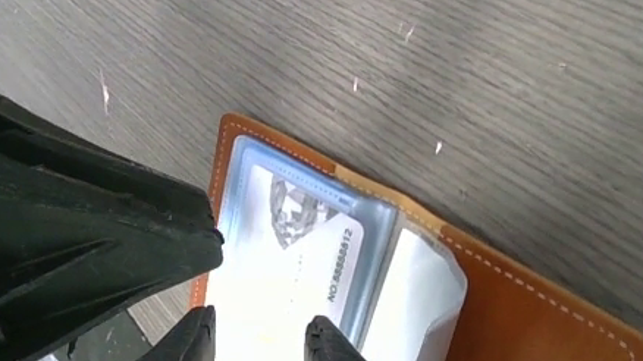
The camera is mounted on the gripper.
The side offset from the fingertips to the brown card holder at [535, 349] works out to 0.07 m to the right.
